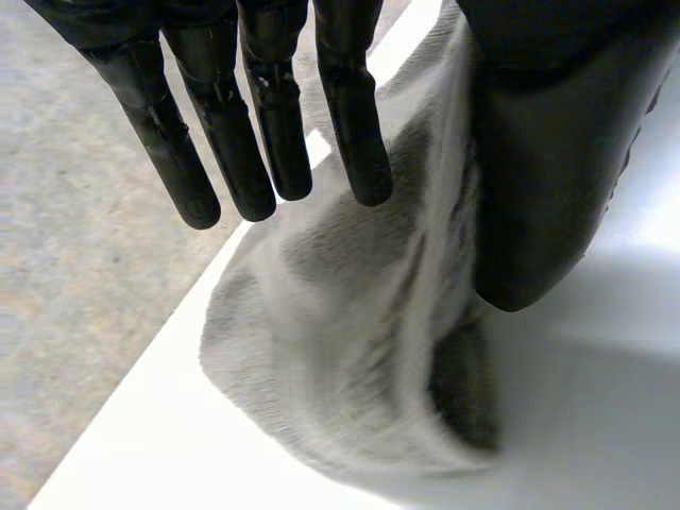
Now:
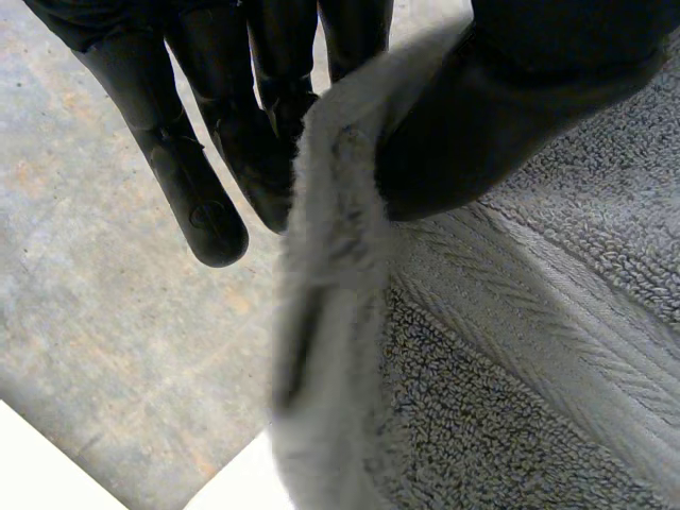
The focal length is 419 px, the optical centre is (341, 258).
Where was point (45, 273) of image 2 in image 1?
out of view
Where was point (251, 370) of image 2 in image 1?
[54, 372]
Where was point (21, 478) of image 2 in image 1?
out of view
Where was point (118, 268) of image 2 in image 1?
out of view
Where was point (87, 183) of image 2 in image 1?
out of view
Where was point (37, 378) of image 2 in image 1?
out of view
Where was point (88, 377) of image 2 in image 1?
out of view
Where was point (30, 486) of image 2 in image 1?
out of view
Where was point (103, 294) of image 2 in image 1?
out of view
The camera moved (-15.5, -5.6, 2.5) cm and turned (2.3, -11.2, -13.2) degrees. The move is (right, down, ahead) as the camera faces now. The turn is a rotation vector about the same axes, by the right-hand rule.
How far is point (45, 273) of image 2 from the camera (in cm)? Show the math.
In image 1: out of view, so can't triangulate
Depth ≈ 45.9 cm
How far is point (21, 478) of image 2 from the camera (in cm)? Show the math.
In image 1: out of view, so can't triangulate
Depth ≈ 40.4 cm
